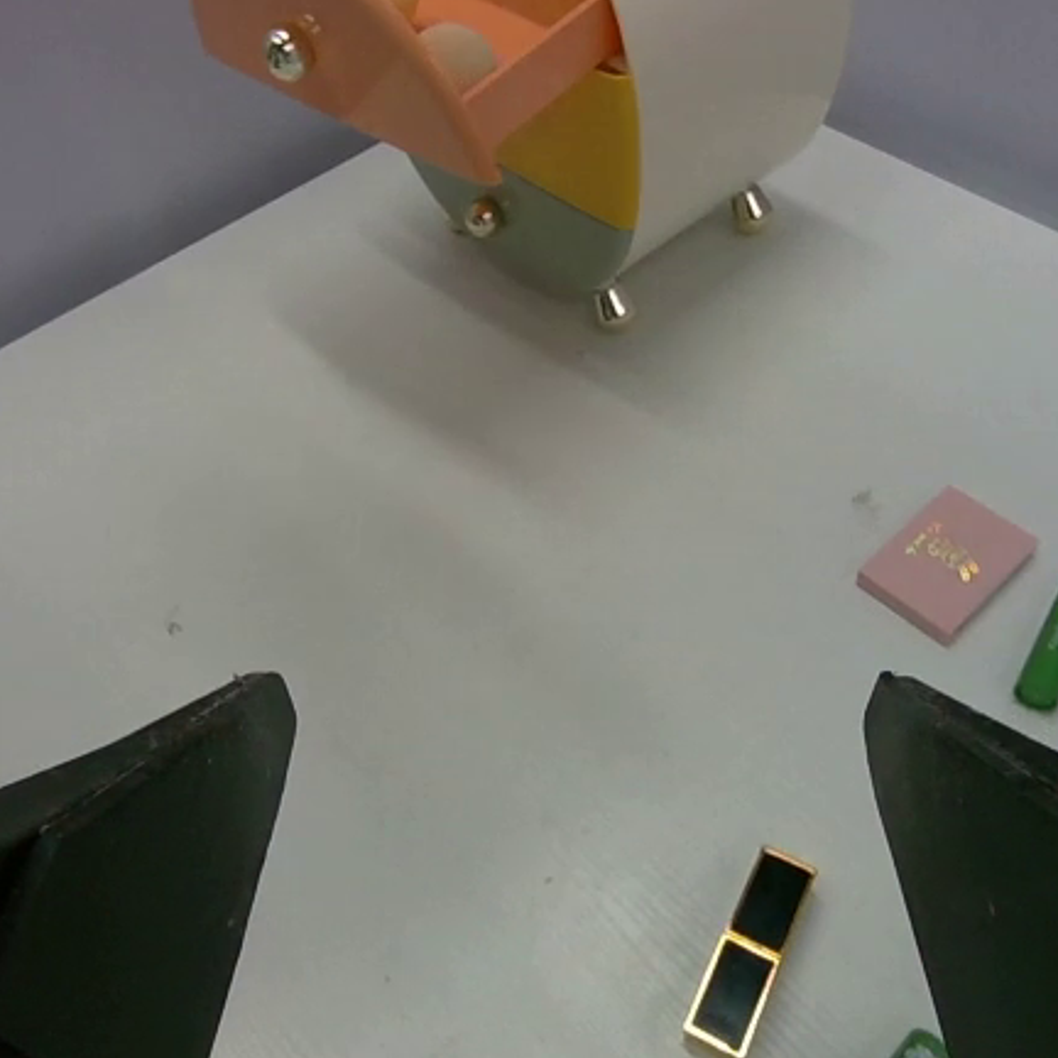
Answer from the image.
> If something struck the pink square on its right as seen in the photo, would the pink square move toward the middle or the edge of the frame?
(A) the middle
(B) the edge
(A)
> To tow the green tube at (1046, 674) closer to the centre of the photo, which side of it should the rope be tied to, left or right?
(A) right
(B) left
(B)
